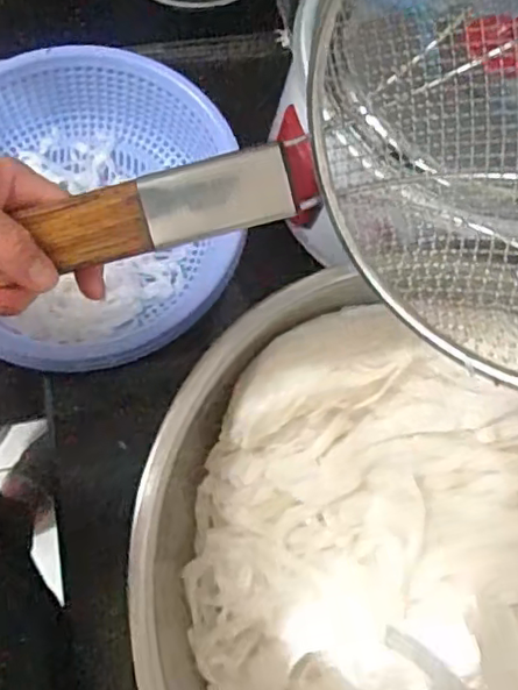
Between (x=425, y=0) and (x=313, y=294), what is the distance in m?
0.235

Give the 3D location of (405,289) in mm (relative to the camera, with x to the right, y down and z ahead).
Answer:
(68, -29, 330)

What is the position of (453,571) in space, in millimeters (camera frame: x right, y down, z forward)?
(126, 144, 515)

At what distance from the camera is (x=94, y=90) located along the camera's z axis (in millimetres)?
612

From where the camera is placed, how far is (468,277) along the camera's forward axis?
1.077 ft

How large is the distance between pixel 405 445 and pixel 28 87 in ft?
1.476

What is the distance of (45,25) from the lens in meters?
0.872

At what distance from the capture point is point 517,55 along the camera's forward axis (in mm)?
297

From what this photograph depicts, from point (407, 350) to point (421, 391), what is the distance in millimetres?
38

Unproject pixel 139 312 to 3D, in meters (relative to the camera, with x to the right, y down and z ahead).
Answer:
(-0.111, -0.033, 0.630)

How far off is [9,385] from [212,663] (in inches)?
12.48

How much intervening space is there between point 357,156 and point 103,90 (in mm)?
380

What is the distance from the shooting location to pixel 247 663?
506mm

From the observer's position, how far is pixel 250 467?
20.03 inches

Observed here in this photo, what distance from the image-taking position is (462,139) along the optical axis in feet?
1.055

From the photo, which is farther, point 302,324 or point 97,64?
point 97,64

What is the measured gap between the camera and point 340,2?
0.286m

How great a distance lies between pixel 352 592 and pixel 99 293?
0.282m

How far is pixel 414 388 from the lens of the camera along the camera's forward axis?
530 mm
